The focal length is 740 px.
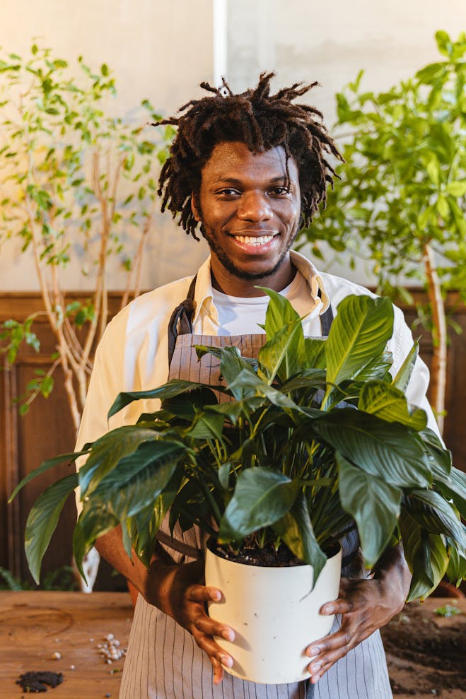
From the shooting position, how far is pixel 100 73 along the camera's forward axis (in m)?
2.68

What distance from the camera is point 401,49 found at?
2.78 metres

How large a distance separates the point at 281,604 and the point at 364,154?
164cm

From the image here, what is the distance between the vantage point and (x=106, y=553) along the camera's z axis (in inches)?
50.7

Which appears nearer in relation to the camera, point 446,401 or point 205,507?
point 205,507

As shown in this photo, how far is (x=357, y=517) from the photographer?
771mm

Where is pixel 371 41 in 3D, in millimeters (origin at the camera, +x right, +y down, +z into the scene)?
(520, -1156, 2795)

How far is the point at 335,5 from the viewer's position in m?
2.80

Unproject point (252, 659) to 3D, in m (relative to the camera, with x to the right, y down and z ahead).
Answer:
(0.03, 0.40, 0.94)

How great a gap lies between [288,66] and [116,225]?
0.90 m

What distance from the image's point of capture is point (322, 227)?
2.62 meters

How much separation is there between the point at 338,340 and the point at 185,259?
191cm

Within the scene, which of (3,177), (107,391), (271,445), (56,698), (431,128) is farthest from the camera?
(3,177)

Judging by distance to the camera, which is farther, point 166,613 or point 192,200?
point 192,200

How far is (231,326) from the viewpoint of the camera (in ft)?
4.52

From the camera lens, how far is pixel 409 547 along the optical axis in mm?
1043

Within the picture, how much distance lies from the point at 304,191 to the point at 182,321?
1.27ft

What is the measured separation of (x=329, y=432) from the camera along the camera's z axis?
852mm

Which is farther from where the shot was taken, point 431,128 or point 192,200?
point 431,128

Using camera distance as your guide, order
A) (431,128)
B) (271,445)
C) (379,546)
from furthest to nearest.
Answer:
1. (431,128)
2. (271,445)
3. (379,546)

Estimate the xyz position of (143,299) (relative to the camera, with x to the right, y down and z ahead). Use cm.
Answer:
(-17, -9, 141)

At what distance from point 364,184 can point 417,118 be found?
679 mm

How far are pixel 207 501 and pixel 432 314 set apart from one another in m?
1.63
